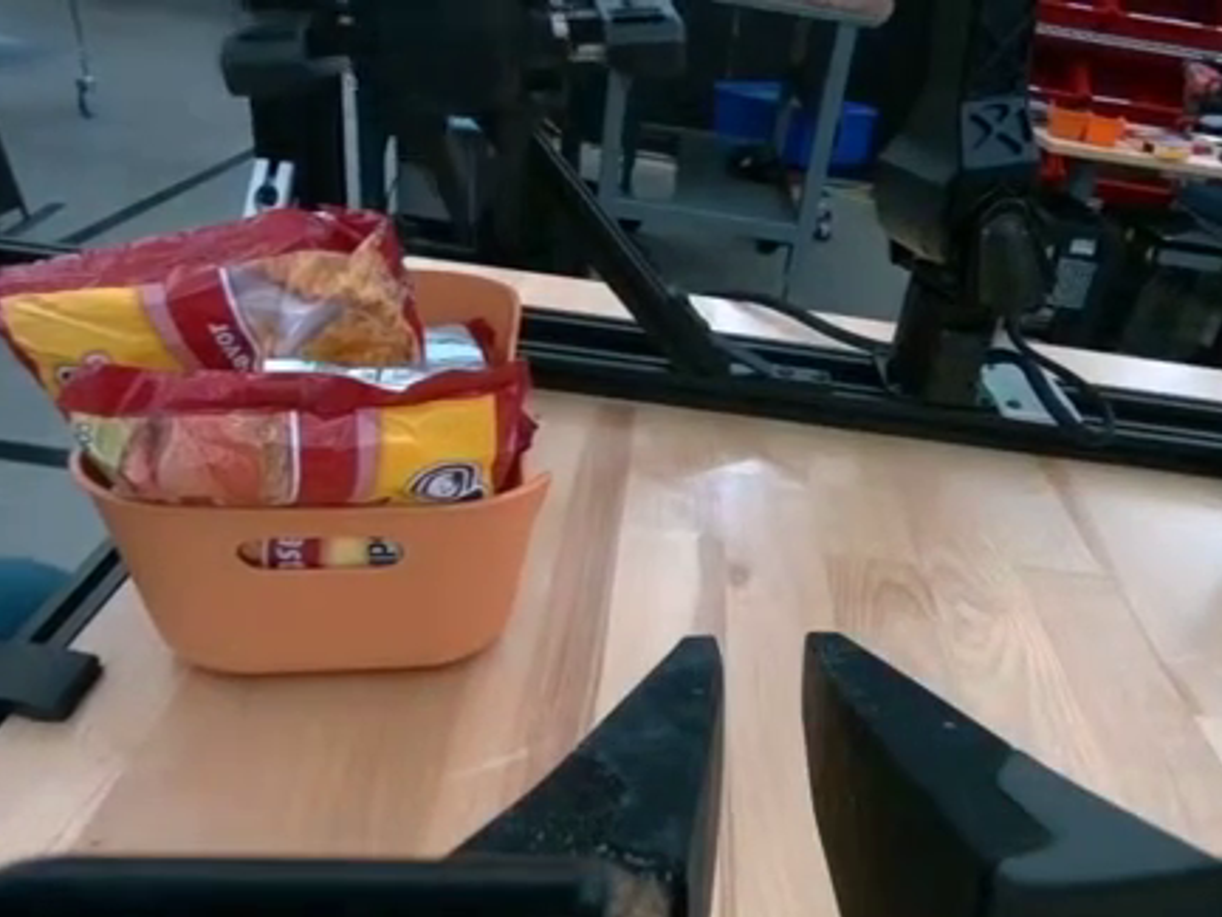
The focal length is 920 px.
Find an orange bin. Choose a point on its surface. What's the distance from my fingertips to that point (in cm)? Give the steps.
Where the fingertips would meet: at (756, 667), depth ≈ 10.9 cm
Orange bin: at (410, 610), depth ≈ 29.1 cm
Ahead = object depth - fingertip depth = 29.1 - 10.9 = 18.2 cm
Right of the fingertips ≈ -9.2 cm
Down from the fingertips ≈ 1.3 cm
Distance = √(ahead² + right² + down²) = √(18.2² + (-9.2)² + 1.3²) = 20.4 cm
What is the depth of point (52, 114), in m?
3.630
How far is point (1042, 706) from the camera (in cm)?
34.8
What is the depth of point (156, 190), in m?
3.137
